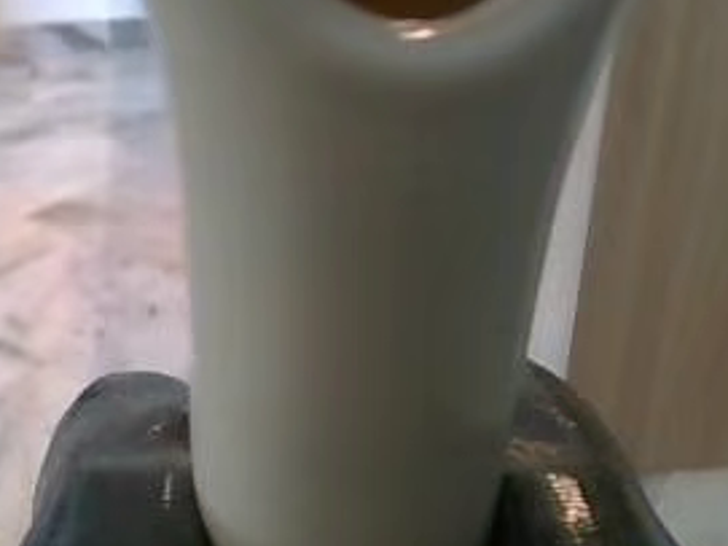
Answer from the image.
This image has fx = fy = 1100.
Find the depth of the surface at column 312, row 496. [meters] 0.063m
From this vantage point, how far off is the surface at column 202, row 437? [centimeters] 6.7cm
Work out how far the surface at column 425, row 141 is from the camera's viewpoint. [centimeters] 6.9cm
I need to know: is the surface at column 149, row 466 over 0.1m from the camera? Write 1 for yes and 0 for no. 0
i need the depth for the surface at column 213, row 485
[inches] 2.6in
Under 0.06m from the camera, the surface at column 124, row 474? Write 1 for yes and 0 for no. 0
